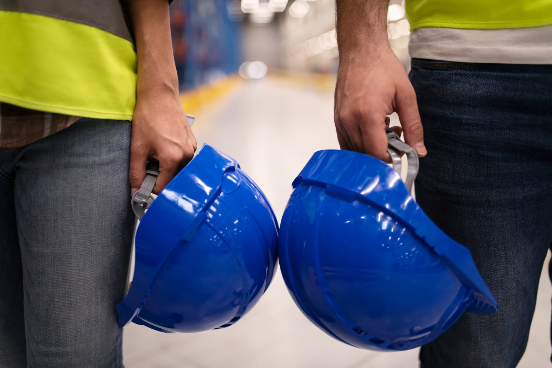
**Question:** Depth to the blue hard hat seen at (372, 257), please. Use centimetres.
**Answer:** 65.5 centimetres

**Question:** From where this photo was taken, how far away is the spot at (230, 254) (centimetres)?
**Answer:** 70.1 centimetres

**Question:** Which of the spot at (39, 116) and the spot at (513, 248) is at the greater distance from the camera?
**Answer:** the spot at (513, 248)

**Question:** How far from the camera would you say the spot at (26, 80) is (centimetres)?
**Answer:** 67.4 centimetres

